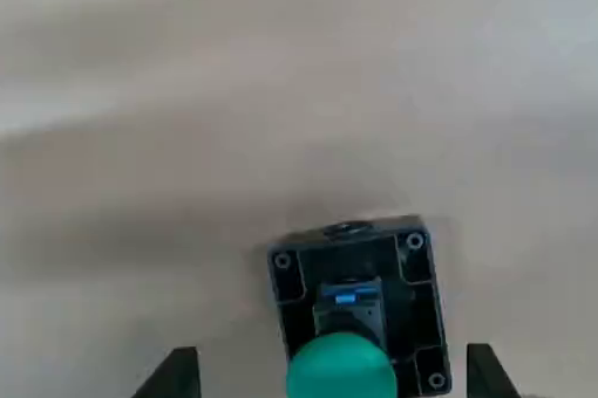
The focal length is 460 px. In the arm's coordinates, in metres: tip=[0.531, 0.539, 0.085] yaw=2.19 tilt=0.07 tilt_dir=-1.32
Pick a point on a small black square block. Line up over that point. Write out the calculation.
Small black square block: at (360, 300)
Going straight down, the gripper lands at: (341, 333)
Gap right in the image ≈ 0.005 m
Gap up in the image ≈ 0.004 m
Image right, in the arm's axes = (cos(yaw), sin(yaw)) = (cos(2.19), sin(2.19)) = (-0.580, 0.814)
Image up, in the arm's axes = (-sin(yaw), cos(yaw)) = (-0.814, -0.580)
Move = gap right × image right + gap up × image up = 0.005 × (-0.580, 0.814) + 0.004 × (-0.814, -0.580) = (-0.006, 0.002) m
Goal = tip + move = (0.531, 0.539) + (-0.006, 0.002) = (0.525, 0.541) m
Length of the move = √((-0.006)² + 0.002²) = 0.006 m
Lined up already (within 0.02 m)? 0.006 < 0.02, so yes
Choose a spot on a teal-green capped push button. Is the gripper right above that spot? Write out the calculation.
Teal-green capped push button: at (341, 384)
Going straight down, the gripper lands at: (341, 333)
Gap right in the image ≈ 0.001 m
Gap up in the image ≈ -0.016 m
Image right, in the arm's axes = (cos(yaw), sin(yaw)) = (cos(2.19), sin(2.19)) = (-0.580, 0.814)
Image up, in the arm's axes = (-sin(yaw), cos(yaw)) = (-0.814, -0.580)
Move = gap right × image right + gap up × image up = 0.001 × (-0.580, 0.814) + (-0.016) × (-0.814, -0.580) = (0.012, 0.010) m
Goal = tip + move = (0.531, 0.539) + (0.012, 0.010) = (0.543, 0.549) m
Length of the move = √(0.012² + 0.010²) = 0.016 m
Lined up (within 0.02 m)? 0.016 < 0.02, so yes
